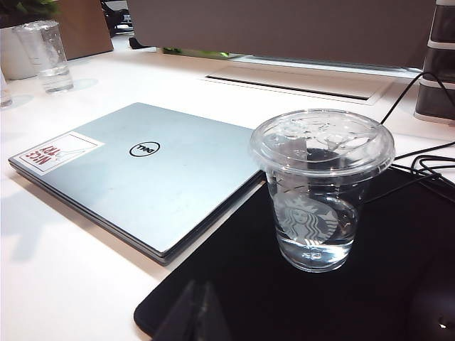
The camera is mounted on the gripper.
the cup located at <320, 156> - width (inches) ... 3.0
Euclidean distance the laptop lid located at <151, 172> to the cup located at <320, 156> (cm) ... 23.0
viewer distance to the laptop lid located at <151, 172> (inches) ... 15.0
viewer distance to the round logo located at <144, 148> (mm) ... 432
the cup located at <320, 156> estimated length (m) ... 0.108
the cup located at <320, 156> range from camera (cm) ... 20.7
